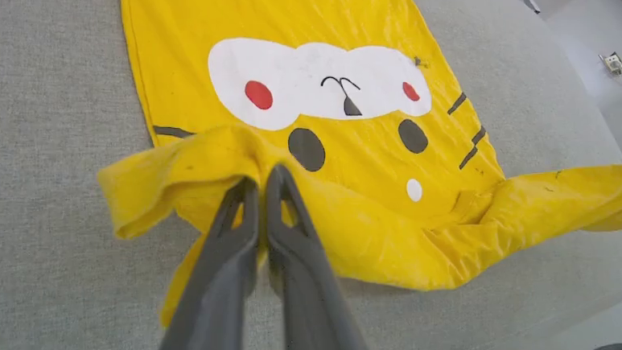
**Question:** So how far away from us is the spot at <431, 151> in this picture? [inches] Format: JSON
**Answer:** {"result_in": 14.5}

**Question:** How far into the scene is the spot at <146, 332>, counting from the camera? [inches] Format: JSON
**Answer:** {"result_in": 8.0}

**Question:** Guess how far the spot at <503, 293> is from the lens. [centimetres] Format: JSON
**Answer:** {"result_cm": 37.7}

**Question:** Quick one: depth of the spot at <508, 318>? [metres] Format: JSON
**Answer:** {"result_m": 0.370}

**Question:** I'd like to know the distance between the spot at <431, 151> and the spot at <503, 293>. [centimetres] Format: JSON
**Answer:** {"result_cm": 14.0}

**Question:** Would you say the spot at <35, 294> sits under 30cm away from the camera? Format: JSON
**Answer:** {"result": true}

